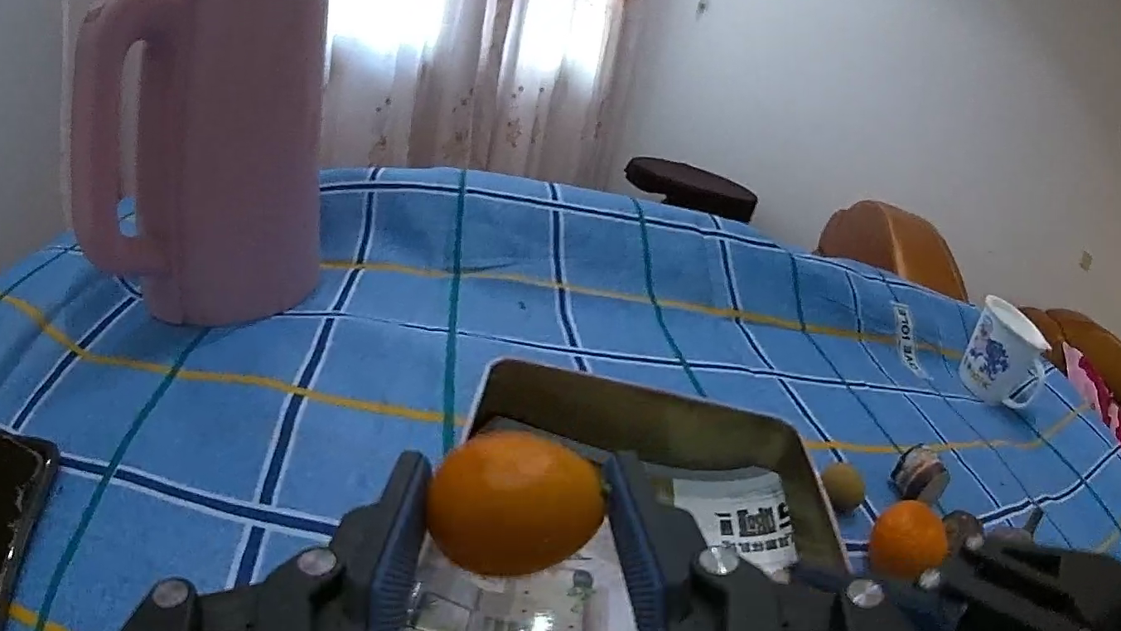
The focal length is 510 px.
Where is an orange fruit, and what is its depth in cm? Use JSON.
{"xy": [514, 502], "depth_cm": 10.0}
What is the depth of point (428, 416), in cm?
24.3
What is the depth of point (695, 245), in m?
0.421
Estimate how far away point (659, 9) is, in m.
2.121
